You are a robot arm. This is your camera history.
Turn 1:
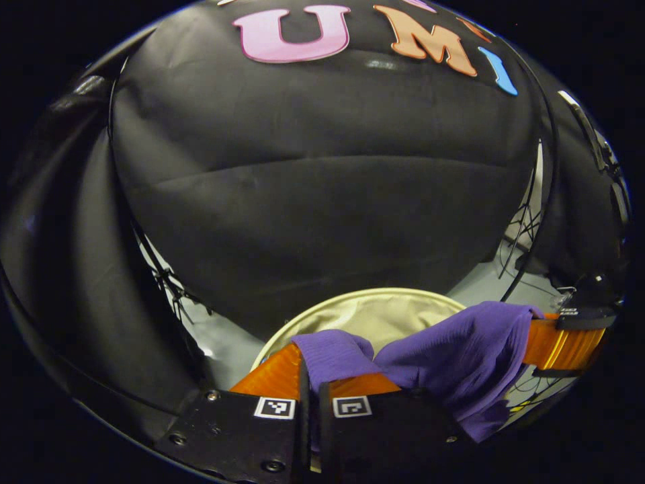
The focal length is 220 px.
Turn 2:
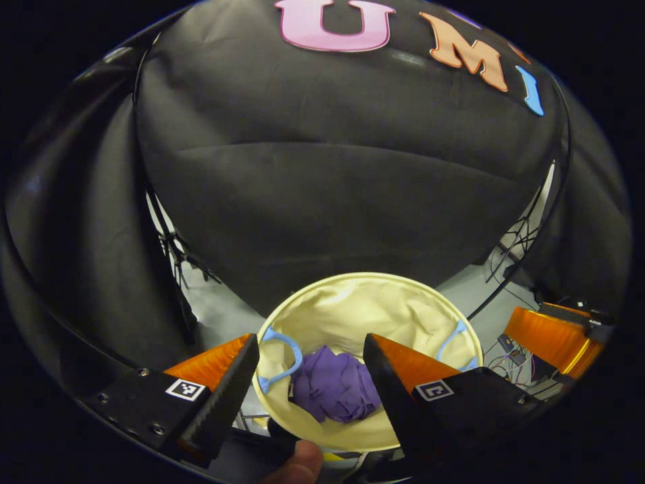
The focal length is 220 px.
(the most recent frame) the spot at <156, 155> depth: 35.7 centimetres
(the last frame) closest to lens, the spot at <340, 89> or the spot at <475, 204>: The spot at <340, 89>
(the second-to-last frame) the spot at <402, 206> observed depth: 50.6 centimetres
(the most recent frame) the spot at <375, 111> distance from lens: 37.9 centimetres
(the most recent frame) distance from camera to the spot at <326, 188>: 48.7 centimetres
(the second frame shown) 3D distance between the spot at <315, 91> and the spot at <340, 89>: 5.4 centimetres
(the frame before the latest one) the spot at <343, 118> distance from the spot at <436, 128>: 23.7 centimetres
